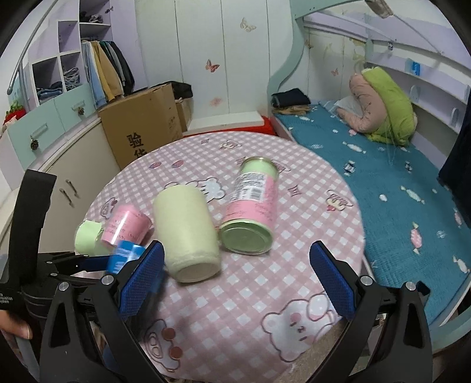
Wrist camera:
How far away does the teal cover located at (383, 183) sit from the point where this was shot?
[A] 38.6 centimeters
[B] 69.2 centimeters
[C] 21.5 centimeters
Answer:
B
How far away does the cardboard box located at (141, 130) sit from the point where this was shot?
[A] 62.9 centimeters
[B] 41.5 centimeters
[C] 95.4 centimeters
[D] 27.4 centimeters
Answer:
C
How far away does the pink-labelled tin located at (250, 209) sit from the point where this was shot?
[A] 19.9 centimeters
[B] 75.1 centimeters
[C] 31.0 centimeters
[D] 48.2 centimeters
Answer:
A
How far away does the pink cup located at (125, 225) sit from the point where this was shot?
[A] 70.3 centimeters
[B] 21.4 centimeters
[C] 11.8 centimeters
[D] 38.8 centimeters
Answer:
B
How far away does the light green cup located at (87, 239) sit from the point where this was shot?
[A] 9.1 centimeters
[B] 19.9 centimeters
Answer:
B
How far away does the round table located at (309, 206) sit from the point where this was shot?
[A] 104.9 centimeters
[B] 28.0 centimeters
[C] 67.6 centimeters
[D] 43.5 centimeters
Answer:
B
